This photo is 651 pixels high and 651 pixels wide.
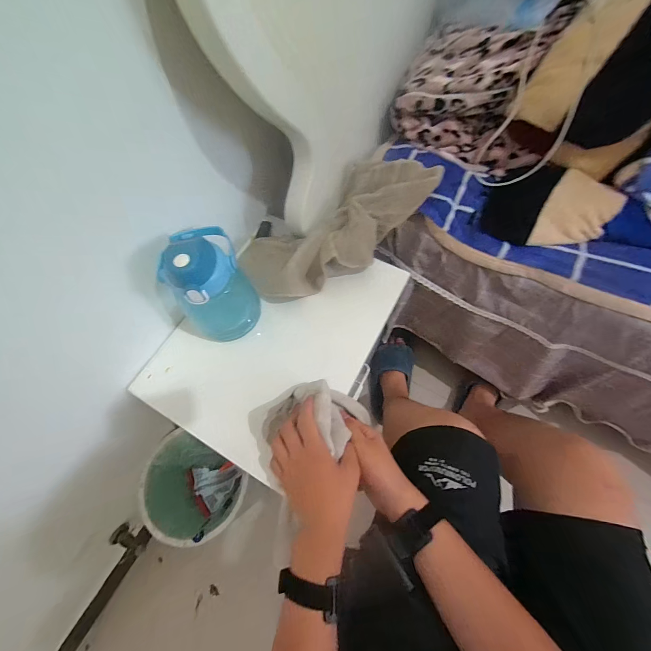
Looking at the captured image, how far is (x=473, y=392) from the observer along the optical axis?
0.84 metres

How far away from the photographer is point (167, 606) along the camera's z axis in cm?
73.7

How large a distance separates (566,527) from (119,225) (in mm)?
890

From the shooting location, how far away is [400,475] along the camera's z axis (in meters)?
0.38

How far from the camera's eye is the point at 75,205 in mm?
497

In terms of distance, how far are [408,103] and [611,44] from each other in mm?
303

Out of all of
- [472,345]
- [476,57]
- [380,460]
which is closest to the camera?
[380,460]

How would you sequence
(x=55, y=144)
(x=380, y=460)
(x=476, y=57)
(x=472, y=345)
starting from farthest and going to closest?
(x=472, y=345) → (x=476, y=57) → (x=55, y=144) → (x=380, y=460)

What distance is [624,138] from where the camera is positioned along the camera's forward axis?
1.649ft

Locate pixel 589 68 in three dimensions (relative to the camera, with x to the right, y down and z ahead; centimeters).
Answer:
(41.5, -40.4, 46.0)

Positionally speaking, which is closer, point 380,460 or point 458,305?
point 380,460

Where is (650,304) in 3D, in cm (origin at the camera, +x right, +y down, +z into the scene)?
(58.7, -3.8, 52.7)

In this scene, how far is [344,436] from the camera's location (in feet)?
1.28

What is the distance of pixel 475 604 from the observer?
0.29 metres

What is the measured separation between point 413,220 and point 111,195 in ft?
1.91

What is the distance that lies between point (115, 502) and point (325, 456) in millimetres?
632

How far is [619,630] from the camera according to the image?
34.5 centimetres

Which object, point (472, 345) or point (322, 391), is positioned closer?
point (322, 391)

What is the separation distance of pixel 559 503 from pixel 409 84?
0.78 metres

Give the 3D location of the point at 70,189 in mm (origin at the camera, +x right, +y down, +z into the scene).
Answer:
(-422, -225, 483)

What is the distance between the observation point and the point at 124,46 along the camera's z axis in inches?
18.90

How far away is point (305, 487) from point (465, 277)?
1.689 ft

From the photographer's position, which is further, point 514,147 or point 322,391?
point 514,147
